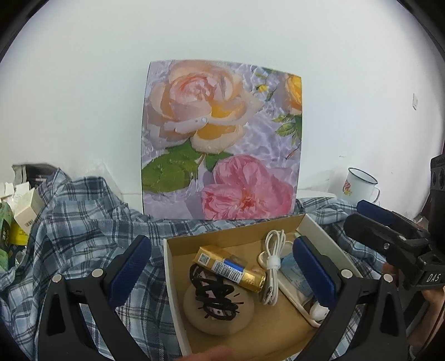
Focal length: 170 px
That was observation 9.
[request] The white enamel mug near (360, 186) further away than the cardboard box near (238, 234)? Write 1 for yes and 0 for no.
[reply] 1
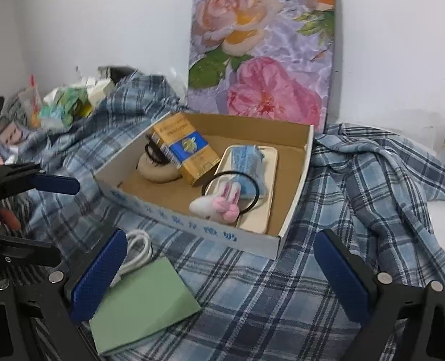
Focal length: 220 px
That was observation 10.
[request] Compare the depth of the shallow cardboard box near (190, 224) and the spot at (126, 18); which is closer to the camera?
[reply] the shallow cardboard box near (190, 224)
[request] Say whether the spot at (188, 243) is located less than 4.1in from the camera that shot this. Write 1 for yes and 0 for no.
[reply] 0
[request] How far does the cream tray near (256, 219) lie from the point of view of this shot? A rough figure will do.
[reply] 9in
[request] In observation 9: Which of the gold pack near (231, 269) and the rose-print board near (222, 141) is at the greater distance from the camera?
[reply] the rose-print board
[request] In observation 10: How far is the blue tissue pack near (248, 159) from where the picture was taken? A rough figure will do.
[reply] 9in
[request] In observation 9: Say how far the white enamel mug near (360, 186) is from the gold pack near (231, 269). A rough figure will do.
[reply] 16in
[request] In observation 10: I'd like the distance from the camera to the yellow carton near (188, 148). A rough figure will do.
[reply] 11in
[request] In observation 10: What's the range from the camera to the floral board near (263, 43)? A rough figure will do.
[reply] 13in
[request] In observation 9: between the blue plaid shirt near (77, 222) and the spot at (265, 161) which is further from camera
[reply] the spot at (265, 161)
